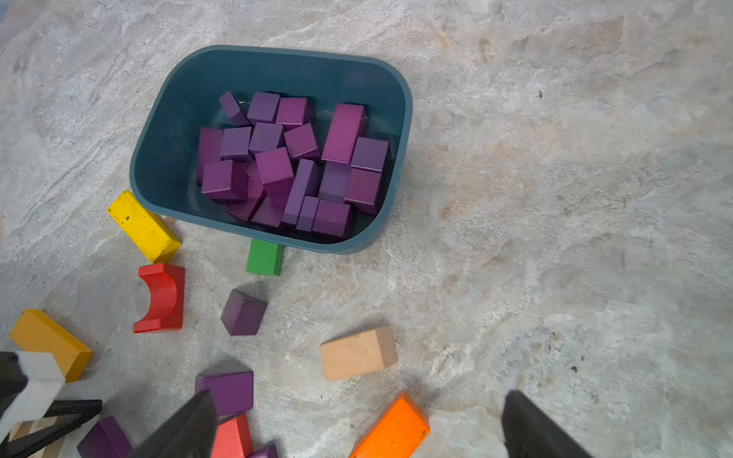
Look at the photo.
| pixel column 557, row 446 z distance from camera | 0.070 m |
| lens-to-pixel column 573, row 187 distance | 0.278 m |
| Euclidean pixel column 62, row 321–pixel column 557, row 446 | 0.454 m |
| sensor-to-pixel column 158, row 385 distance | 0.292 m |
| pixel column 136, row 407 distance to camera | 0.290 m |
